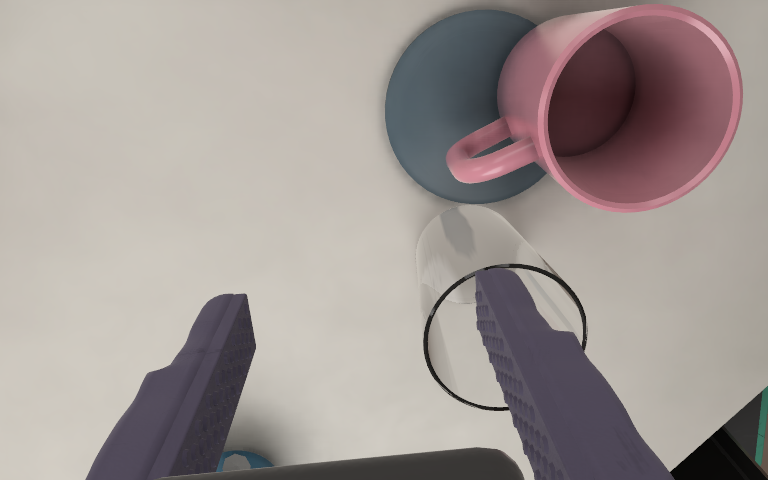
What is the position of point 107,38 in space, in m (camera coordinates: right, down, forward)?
(-0.147, -0.107, 0.329)

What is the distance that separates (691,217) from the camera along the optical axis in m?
0.370

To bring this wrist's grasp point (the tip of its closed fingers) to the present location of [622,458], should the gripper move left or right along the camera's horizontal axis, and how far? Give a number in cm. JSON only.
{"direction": "right", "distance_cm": 4.1}

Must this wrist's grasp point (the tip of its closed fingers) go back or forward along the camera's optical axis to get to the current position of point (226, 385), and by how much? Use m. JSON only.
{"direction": "back", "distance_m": 0.031}

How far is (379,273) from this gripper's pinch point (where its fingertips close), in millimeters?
209

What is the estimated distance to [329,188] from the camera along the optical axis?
0.359m

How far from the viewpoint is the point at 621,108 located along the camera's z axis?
1.097 ft

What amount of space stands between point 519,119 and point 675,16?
0.242 ft

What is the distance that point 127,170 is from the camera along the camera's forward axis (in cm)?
35.2

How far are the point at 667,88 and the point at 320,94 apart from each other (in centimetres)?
17.7

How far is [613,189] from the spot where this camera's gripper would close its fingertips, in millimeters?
161

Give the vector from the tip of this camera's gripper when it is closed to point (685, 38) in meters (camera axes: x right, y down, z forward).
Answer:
(0.130, -0.102, 0.088)

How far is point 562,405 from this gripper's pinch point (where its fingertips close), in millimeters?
73

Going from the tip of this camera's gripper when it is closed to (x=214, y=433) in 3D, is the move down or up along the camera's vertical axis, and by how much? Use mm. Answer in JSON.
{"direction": "down", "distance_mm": 20}

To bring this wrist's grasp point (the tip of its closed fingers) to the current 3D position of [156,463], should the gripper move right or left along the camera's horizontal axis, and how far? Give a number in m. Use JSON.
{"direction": "left", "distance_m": 0.032}

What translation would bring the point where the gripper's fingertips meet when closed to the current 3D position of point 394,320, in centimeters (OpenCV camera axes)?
(1.2, 3.2, 22.0)

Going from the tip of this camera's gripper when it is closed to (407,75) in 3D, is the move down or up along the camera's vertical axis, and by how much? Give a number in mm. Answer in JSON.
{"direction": "up", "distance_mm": 107}

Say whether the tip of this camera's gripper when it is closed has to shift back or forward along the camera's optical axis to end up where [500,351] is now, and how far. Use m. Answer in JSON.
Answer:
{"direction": "back", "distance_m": 0.030}

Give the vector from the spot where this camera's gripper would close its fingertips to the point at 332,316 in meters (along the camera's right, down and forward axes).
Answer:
(-0.027, 0.029, 0.218)

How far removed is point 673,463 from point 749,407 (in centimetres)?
68.0
